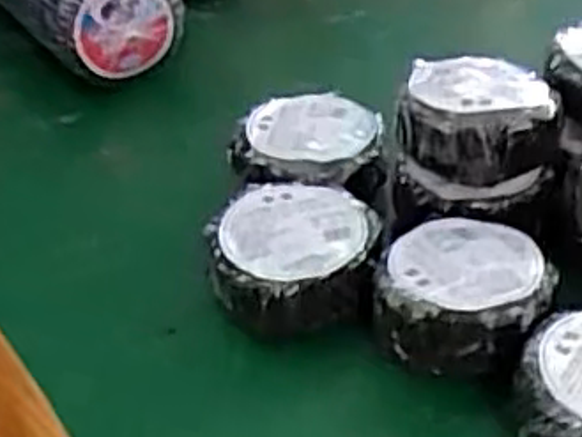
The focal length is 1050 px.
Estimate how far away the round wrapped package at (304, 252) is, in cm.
112.4
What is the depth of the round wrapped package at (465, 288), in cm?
106.5
